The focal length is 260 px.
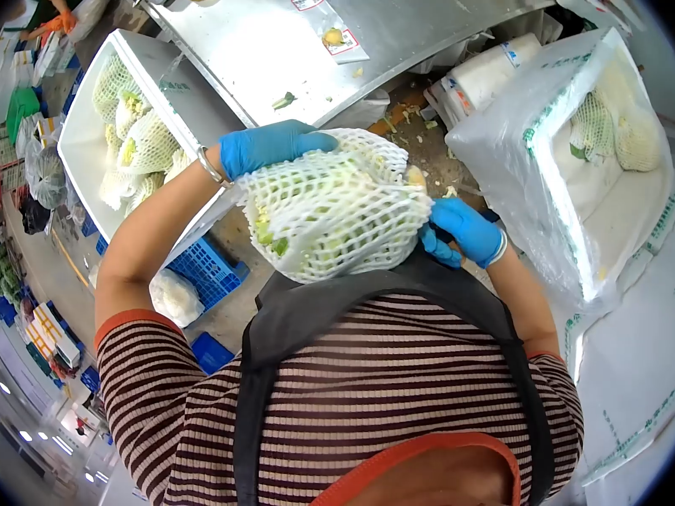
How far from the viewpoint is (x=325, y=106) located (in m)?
0.51

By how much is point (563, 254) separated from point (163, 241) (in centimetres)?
65.2

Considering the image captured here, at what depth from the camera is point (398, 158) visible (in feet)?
1.02

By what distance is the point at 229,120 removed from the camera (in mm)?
520

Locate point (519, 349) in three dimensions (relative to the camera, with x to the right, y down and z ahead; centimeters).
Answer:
(16.1, 8.5, 17.6)

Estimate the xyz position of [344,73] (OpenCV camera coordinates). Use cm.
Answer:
(1.9, -40.1, 48.2)

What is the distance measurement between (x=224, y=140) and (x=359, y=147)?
0.16 meters

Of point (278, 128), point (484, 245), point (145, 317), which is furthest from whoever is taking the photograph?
point (484, 245)

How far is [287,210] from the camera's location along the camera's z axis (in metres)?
0.23

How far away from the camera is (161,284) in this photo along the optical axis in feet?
4.28

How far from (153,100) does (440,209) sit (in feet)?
1.84

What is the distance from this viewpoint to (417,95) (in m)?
1.14

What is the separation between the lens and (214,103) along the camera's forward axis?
0.50m

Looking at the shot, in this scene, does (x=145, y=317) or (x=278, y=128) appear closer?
(x=145, y=317)

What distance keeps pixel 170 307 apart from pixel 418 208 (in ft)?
5.22

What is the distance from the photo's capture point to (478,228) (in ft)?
0.95

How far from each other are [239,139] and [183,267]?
1605 mm

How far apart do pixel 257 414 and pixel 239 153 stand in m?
0.24

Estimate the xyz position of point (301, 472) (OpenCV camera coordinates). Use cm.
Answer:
(-2.0, 13.0, 11.1)

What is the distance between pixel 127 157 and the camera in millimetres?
429

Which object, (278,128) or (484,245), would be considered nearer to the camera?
(278,128)

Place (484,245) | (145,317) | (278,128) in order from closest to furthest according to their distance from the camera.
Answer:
(145,317) < (278,128) < (484,245)
